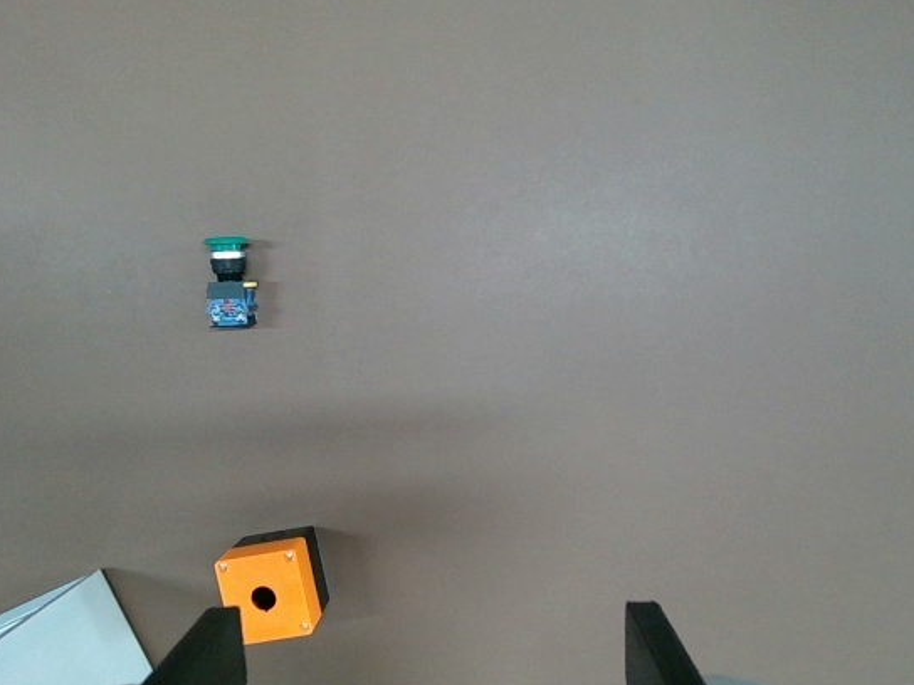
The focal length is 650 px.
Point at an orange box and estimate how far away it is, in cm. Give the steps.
Location: (271, 586)
Edges: (261, 539), (282, 640)
Size in the image = sqrt((282 - 261)^2 + (640 - 539)^2) = 103 px
True size: about 8.8 cm
Distance = focal length * true size / size in the image = 650 * 8.8 / 103 = 55.5 cm
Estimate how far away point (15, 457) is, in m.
0.613
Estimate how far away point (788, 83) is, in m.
0.562
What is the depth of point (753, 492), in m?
0.607
